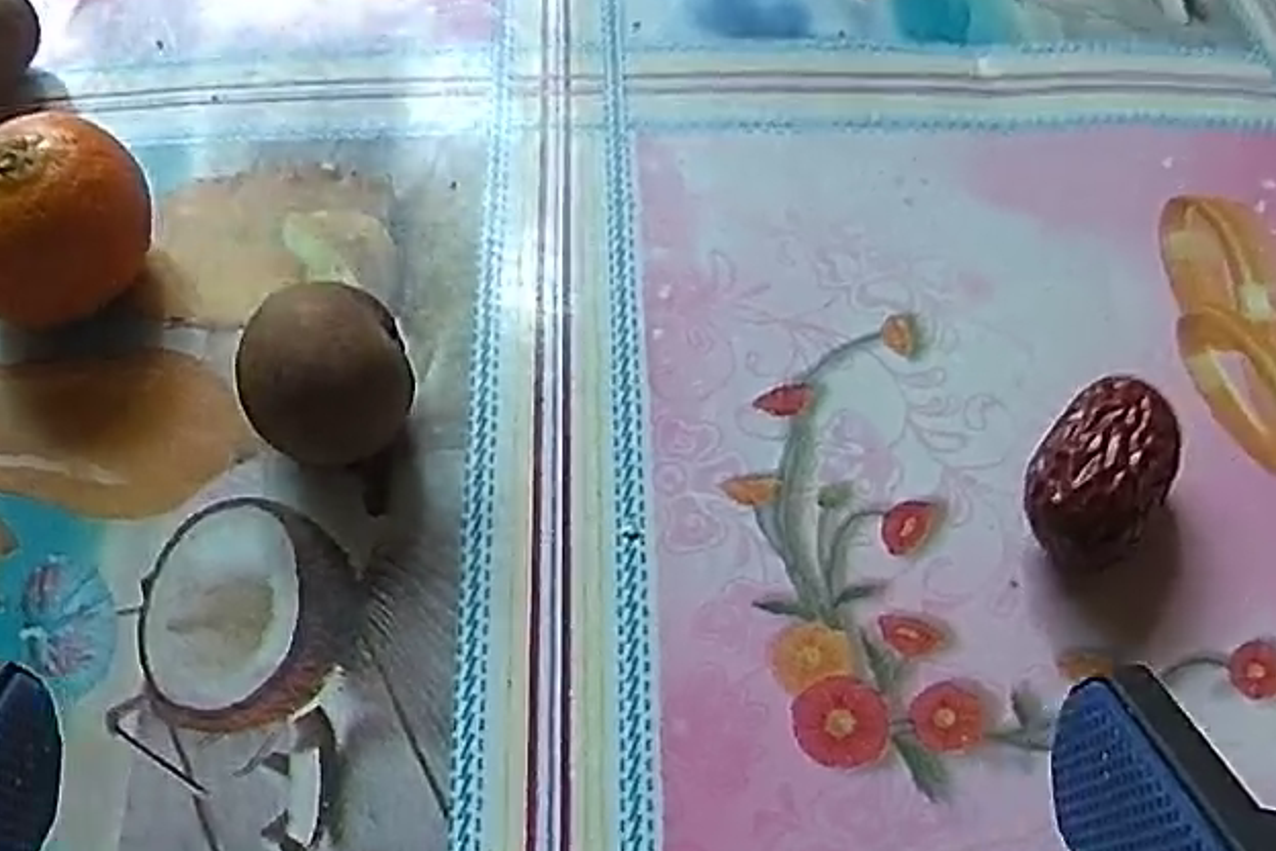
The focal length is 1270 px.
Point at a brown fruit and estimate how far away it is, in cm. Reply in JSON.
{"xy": [324, 367], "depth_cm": 16.0}
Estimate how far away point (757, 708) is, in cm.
14.8
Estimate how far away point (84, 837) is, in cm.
14.1
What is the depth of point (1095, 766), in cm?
10.0
